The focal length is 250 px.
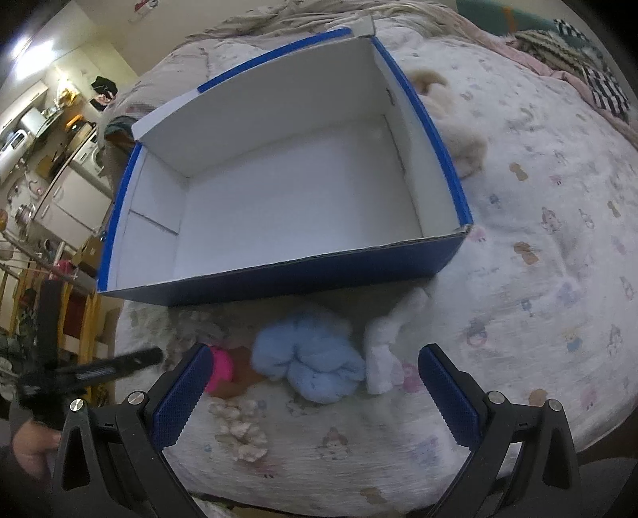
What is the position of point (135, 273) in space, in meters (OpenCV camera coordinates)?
(-0.225, -0.004, 0.244)

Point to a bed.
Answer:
[538, 199]

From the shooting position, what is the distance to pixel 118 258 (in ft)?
0.72

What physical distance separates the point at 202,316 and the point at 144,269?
0.10 m

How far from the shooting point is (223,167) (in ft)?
1.07

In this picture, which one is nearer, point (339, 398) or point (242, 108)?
point (339, 398)

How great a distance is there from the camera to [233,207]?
29.8 cm

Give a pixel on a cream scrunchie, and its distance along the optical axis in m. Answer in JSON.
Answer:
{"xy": [239, 426], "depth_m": 0.177}

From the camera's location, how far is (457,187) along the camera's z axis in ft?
0.34

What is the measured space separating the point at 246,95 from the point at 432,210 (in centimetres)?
24.0

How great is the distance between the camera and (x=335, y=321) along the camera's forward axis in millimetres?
197

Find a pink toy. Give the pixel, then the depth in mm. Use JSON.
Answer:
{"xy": [221, 369], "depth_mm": 207}

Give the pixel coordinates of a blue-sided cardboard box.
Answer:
[279,275]

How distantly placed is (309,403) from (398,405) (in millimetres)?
75

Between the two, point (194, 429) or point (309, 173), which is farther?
point (309, 173)

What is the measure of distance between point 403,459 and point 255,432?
127 millimetres

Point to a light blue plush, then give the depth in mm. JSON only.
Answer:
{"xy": [315, 359], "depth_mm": 171}

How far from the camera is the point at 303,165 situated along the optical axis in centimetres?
27.8

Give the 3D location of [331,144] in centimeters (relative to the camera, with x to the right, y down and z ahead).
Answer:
(1.7, -16.4, 27.3)

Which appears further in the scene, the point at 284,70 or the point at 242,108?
the point at 242,108

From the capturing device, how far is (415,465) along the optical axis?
0.463ft

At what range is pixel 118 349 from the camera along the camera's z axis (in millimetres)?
293

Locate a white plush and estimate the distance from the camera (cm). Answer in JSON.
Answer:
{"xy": [383, 351], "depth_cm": 17.3}
